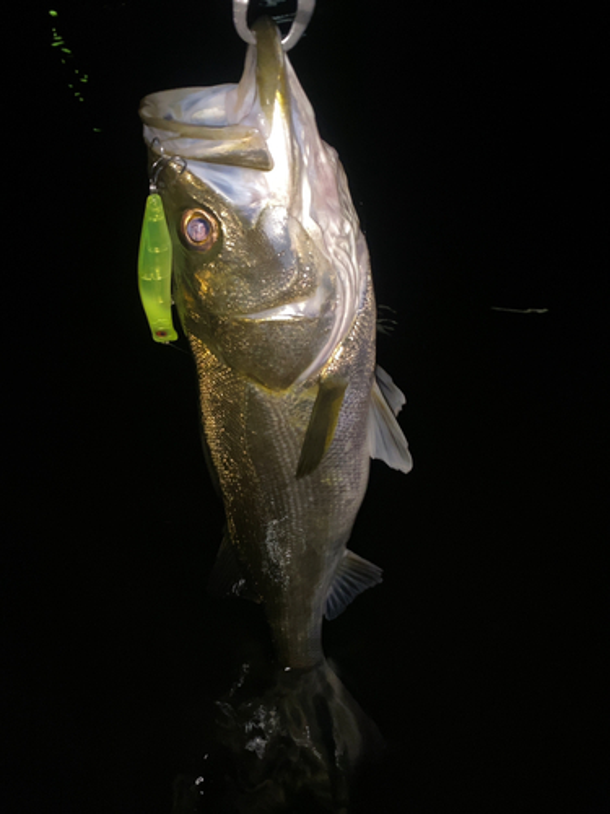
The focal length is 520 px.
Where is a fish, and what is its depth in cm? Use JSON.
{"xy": [277, 339], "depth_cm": 28.8}
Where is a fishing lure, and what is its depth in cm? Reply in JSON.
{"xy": [156, 259], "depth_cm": 27.1}
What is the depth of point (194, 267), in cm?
28.1
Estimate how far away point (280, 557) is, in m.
0.36
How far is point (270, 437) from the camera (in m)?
0.31
